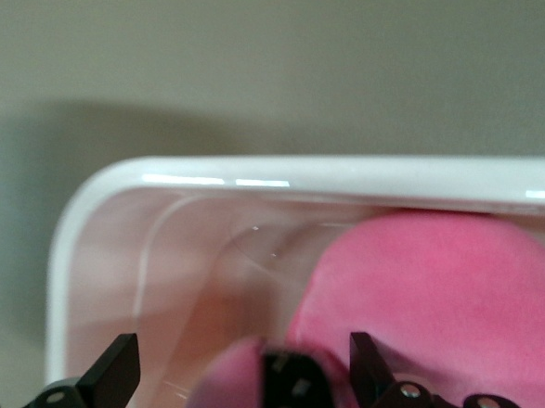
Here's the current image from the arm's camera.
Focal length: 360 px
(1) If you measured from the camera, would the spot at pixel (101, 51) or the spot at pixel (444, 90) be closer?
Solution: the spot at pixel (444, 90)
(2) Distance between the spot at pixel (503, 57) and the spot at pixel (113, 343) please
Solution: 26.3 cm
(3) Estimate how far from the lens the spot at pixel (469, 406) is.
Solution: 9.5 cm
